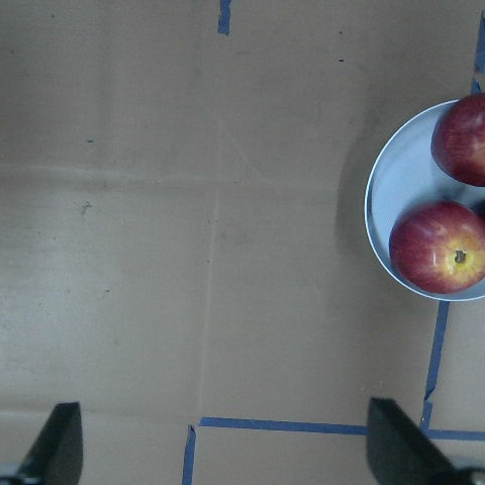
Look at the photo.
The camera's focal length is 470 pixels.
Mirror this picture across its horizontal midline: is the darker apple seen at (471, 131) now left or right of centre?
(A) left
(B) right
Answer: B
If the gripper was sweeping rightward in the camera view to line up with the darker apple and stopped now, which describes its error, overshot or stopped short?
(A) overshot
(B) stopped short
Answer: B
